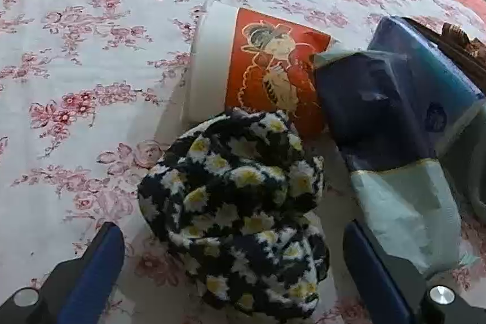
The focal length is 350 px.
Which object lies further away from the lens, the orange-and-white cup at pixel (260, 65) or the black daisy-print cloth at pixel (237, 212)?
orange-and-white cup

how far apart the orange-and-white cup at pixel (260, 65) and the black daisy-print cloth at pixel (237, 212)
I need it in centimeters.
7.5

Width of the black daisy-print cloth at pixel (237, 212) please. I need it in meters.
0.054

